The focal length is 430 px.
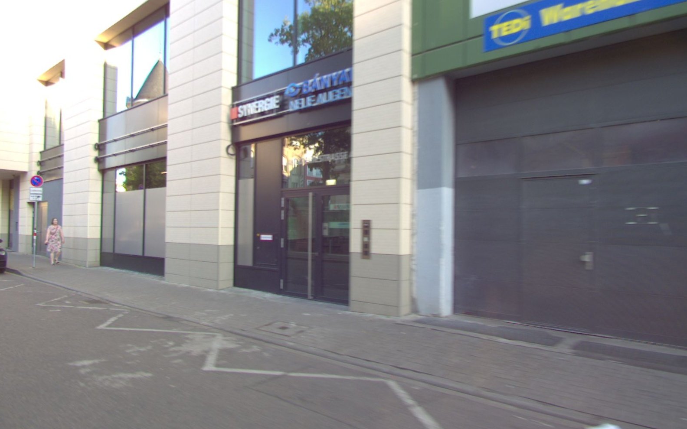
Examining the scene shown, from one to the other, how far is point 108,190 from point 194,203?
7202 mm

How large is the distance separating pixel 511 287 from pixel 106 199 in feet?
48.5

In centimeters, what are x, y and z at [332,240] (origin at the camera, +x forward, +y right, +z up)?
(2586, -72, -152)

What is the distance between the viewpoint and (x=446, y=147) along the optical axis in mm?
7222

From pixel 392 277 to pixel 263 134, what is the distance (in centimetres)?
468

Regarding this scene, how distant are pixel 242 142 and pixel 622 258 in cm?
816

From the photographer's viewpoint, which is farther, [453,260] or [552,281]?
[453,260]

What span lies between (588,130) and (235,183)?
7666mm

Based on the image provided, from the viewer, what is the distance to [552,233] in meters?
6.57

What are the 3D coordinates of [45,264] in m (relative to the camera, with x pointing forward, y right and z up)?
(16.15, -11.49, -1.89)

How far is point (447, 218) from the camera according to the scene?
7.23 meters

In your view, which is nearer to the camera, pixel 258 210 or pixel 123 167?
pixel 258 210

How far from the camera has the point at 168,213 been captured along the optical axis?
469 inches

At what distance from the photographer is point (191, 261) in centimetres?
1111

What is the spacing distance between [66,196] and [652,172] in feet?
61.8

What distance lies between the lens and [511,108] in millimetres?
7006

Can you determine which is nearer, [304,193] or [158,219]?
[304,193]

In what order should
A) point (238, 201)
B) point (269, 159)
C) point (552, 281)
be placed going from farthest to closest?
point (238, 201), point (269, 159), point (552, 281)

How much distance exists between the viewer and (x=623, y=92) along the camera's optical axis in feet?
20.0

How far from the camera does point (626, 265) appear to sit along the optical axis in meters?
5.99

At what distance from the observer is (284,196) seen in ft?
31.7

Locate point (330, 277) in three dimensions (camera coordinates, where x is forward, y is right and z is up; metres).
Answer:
(14.45, -0.44, -2.05)

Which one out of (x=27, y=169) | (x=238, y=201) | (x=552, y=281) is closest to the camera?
(x=552, y=281)
